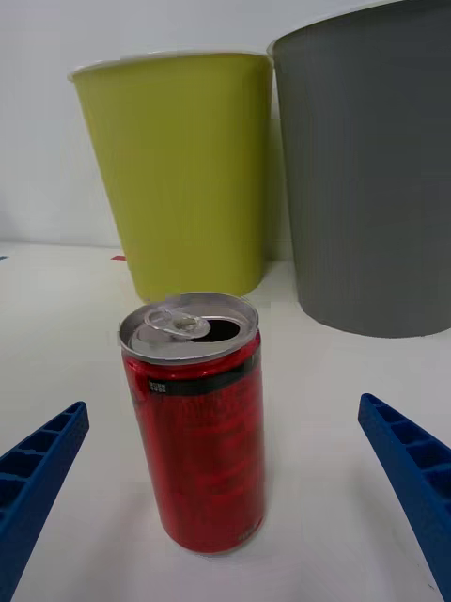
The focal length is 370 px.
the can_width - 48mm
camera range to the can - 127mm
the can length - 112mm
